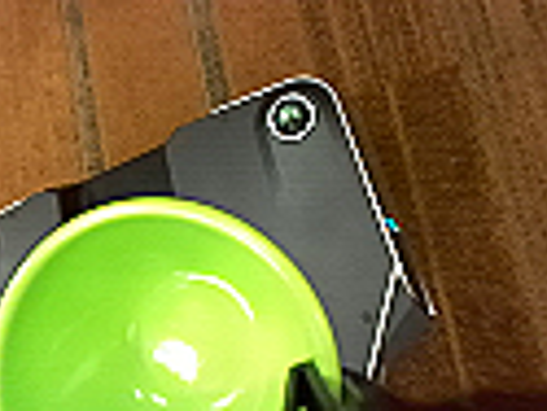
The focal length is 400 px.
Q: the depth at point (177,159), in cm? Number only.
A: 49.6
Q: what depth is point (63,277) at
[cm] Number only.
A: 15.7
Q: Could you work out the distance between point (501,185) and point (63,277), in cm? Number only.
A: 64.3
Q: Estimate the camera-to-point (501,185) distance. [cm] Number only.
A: 62.4
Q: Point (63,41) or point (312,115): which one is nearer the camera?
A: point (312,115)
